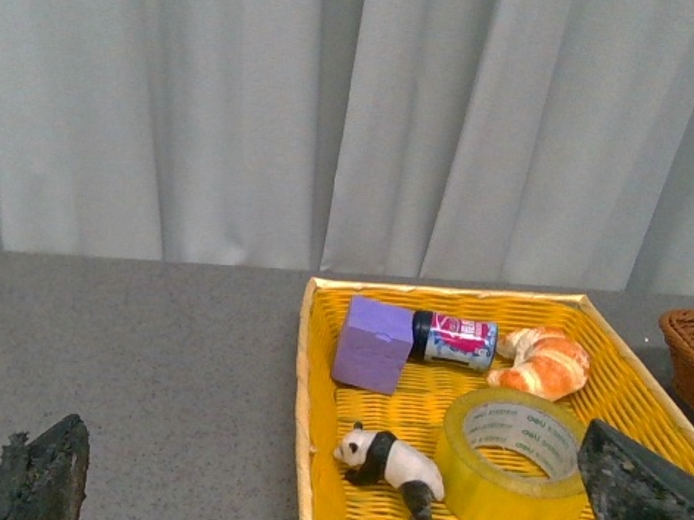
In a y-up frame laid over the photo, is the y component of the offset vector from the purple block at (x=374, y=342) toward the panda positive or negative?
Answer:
Negative.
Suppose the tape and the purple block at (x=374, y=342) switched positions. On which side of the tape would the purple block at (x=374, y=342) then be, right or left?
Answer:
Right.
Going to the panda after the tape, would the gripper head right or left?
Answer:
Left.
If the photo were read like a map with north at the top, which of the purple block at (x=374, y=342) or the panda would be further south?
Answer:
The panda.
